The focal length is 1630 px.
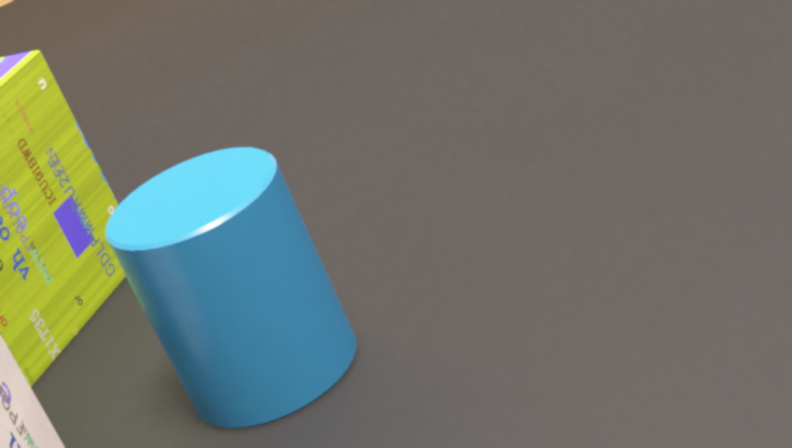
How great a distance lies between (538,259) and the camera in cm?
54.1

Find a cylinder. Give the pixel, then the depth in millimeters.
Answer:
[233,287], 491 millimeters

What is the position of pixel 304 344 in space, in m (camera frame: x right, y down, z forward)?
(-0.028, 0.038, 0.508)

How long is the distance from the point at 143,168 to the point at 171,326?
0.249 meters

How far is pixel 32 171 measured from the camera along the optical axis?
23.82 inches

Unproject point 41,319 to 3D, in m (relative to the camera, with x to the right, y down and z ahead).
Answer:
(-0.130, 0.035, 0.601)

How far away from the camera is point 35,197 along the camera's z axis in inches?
23.82

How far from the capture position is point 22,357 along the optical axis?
1.939 feet

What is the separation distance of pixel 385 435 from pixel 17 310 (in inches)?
6.84

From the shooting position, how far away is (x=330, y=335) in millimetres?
516

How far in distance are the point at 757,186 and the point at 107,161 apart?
1.131ft

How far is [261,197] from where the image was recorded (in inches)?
19.35

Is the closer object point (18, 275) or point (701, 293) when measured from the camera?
point (701, 293)

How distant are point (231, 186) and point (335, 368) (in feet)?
0.222

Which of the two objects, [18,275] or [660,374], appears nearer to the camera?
[660,374]

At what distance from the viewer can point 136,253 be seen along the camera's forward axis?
0.489 meters

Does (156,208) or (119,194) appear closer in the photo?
(156,208)

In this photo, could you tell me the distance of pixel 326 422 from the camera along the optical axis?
1.648ft
